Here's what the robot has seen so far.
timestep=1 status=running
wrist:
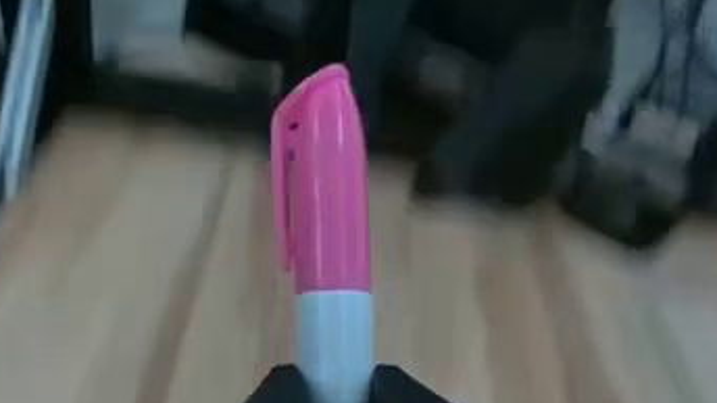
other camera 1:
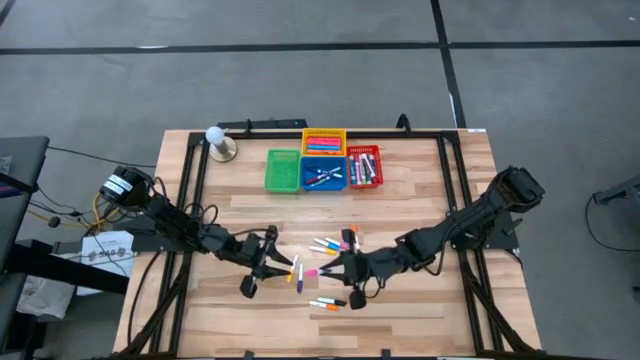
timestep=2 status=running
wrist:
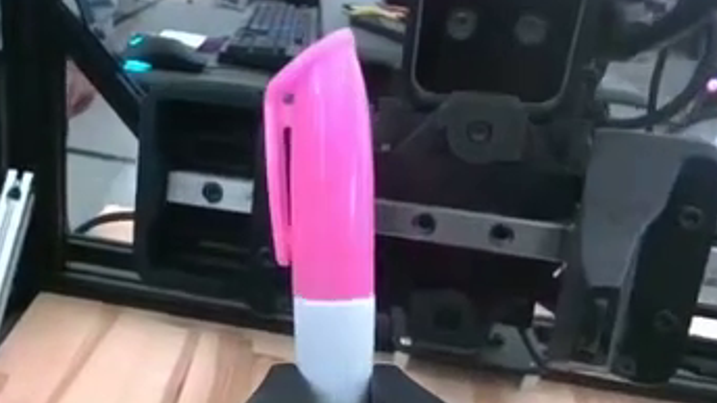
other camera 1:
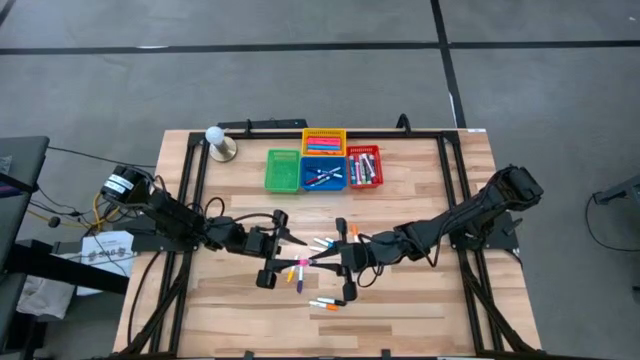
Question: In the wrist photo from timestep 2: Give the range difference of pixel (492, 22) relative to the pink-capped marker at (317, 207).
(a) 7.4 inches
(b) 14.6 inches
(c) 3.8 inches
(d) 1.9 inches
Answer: (c)

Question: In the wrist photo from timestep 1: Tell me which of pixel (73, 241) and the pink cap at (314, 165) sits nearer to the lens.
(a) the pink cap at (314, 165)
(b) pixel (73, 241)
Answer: (a)

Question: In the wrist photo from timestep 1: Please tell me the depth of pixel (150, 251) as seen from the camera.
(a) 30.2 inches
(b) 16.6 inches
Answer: (b)

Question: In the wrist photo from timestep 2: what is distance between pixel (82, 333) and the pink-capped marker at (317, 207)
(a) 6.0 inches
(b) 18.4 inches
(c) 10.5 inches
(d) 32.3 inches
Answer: (b)

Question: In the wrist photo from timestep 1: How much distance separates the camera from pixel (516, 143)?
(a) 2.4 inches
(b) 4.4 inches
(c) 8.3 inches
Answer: (c)

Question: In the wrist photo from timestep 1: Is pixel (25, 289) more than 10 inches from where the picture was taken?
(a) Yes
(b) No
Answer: (a)

